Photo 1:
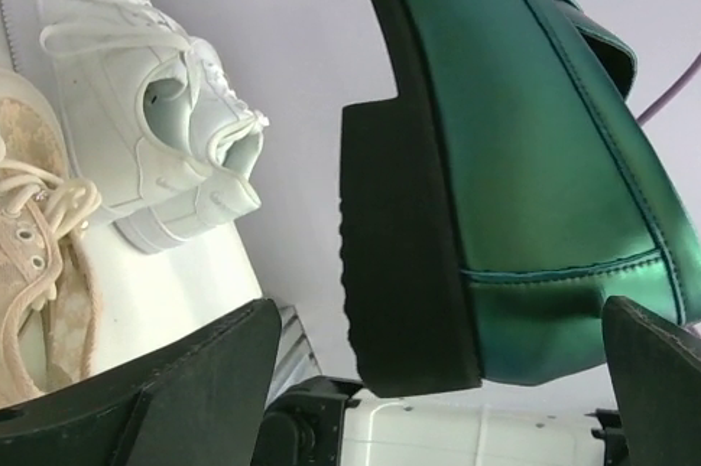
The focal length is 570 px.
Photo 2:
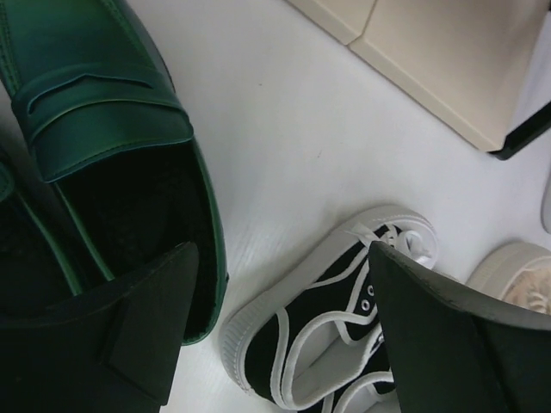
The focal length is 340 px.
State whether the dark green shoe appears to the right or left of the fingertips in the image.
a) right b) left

b

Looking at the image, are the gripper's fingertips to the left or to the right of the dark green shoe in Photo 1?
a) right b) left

b

